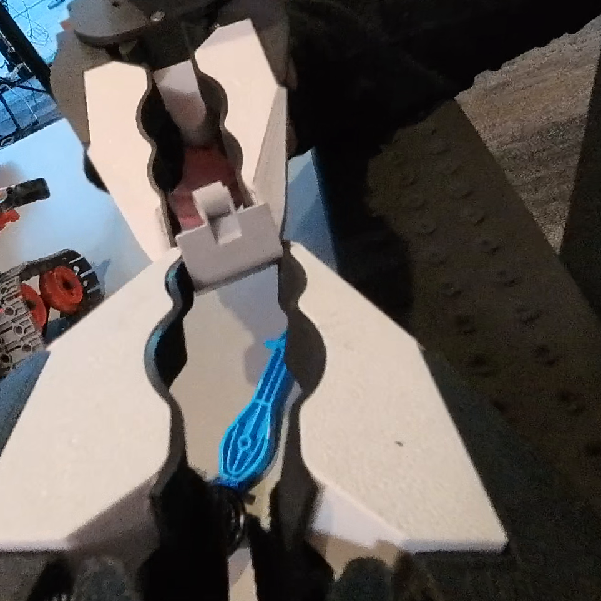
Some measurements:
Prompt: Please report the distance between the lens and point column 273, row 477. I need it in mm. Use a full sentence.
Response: Point column 273, row 477 lies at roughly 238 mm from the camera.

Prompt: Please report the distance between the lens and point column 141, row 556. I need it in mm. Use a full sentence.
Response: Point column 141, row 556 lies at roughly 71 mm from the camera.

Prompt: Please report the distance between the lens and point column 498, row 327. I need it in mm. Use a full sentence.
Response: Point column 498, row 327 lies at roughly 227 mm from the camera.

